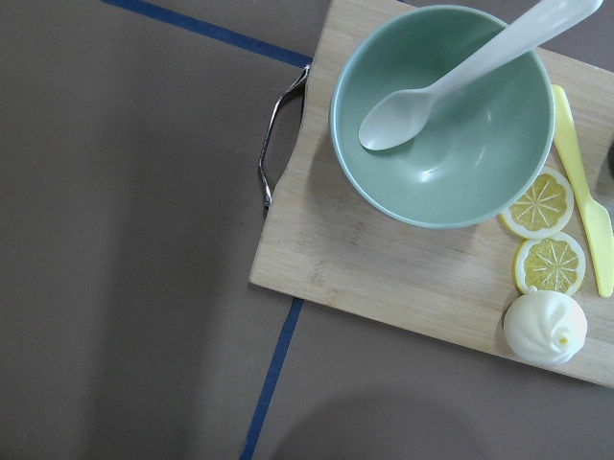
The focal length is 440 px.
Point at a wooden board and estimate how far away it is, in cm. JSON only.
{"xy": [331, 251], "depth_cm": 34.9}
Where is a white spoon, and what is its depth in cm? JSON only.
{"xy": [399, 115], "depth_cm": 30.7}
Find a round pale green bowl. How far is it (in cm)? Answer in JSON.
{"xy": [481, 150], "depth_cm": 31.3}
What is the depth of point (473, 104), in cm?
31.1
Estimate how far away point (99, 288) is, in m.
0.355
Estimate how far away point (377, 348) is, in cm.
36.5
